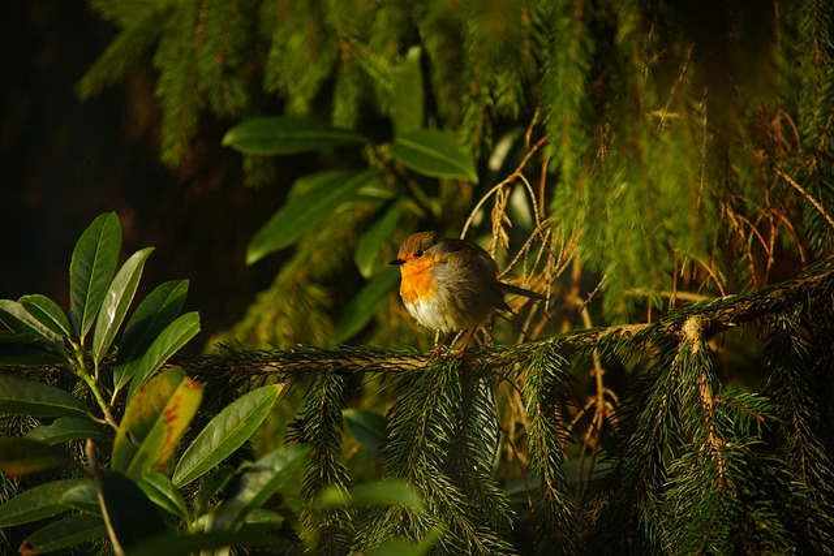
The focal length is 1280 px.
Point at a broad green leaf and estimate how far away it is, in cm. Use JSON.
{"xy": [287, 136], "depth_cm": 118.1}
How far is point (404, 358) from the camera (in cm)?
88.0
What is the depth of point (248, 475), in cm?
71.5
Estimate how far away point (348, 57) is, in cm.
122.2
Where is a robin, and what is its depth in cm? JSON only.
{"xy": [451, 284], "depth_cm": 105.4}
